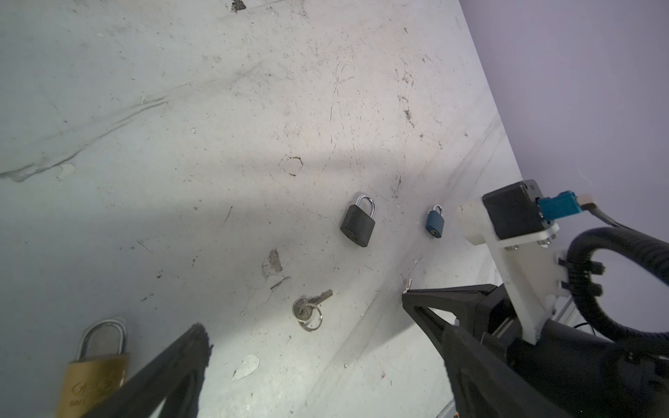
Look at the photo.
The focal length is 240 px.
Imagine a barrier running down the left edge of the frame. Which would be nearer to it sideways, the brass padlock at x=96, y=375 or the small blue padlock at x=435, y=218? Answer: The brass padlock
If they were matching objects, which would take up fewer pixels in this wrist-camera shot, the brass padlock at x=96, y=375 or the small blue padlock at x=435, y=218? Answer: The small blue padlock
If the small blue padlock at x=435, y=218 and the brass padlock at x=96, y=375 were towed in a line straight toward the camera, would the brass padlock at x=96, y=375 be in front? Answer: Yes
With the camera turned upside down around its lens axis, which side of the brass padlock at x=96, y=375 would the small blue padlock at x=435, y=218 be on, right or left? Answer: Left
